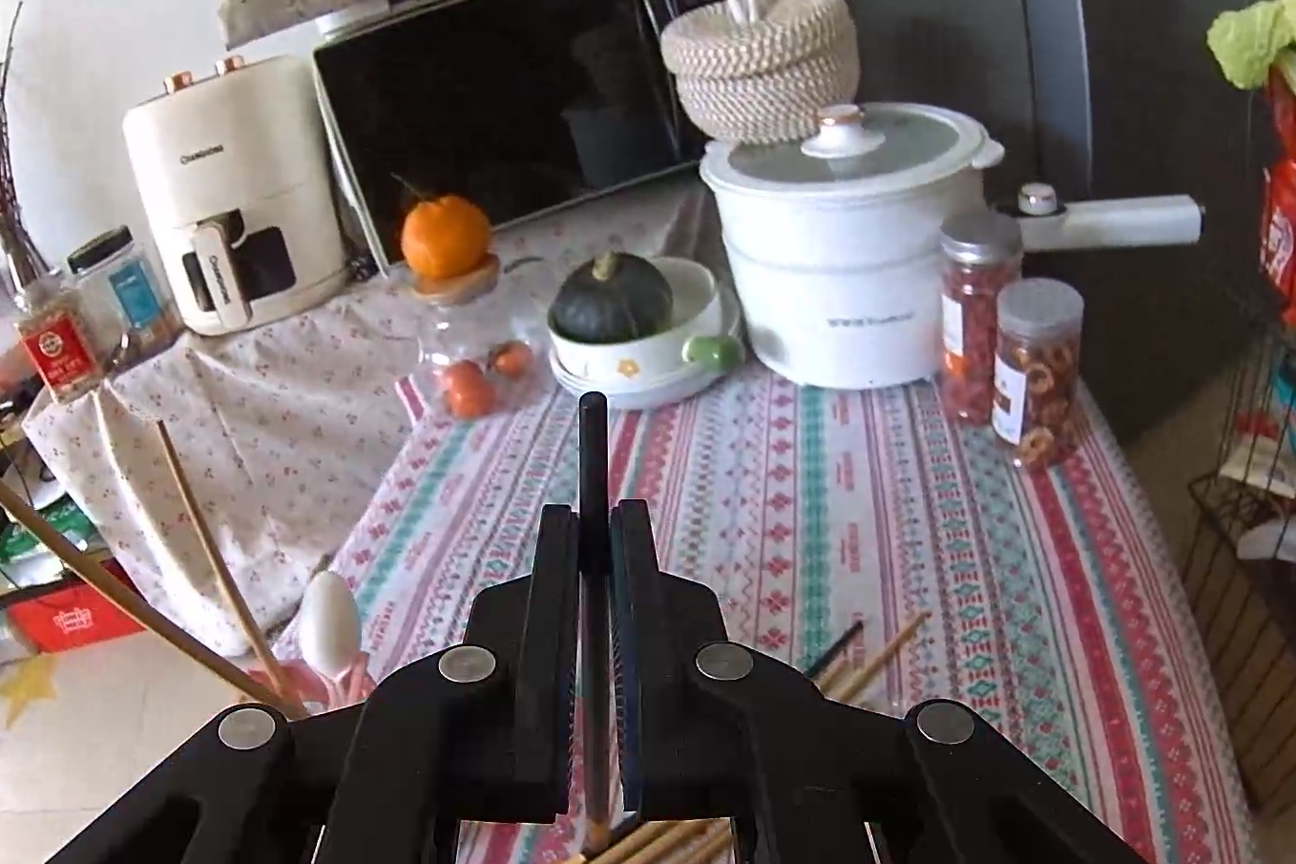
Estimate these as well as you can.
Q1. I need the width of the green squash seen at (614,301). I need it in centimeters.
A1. The green squash seen at (614,301) has a width of 10.2 cm.

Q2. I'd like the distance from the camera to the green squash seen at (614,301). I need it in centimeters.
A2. The distance between the lens and the green squash seen at (614,301) is 58.6 cm.

